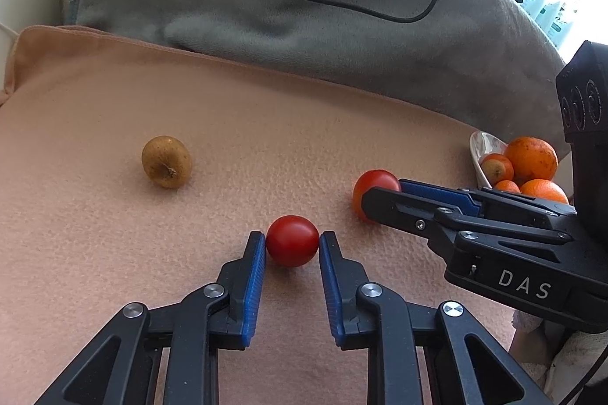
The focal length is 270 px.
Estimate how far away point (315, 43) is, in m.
0.207
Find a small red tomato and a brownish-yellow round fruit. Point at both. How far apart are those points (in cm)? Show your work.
Small red tomato: pixel (291, 235), depth ≈ 11.8 cm
Brownish-yellow round fruit: pixel (167, 162), depth ≈ 12.5 cm
Difference across the image ≈ 7.1 cm
Depth difference = 12.5 − 11.8 = 0.7 cm
Total distance = √(difference across the image² + depth difference²) = √(7.1² + 0.7²) = 7.1 cm
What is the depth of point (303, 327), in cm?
11.0
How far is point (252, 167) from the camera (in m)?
0.164
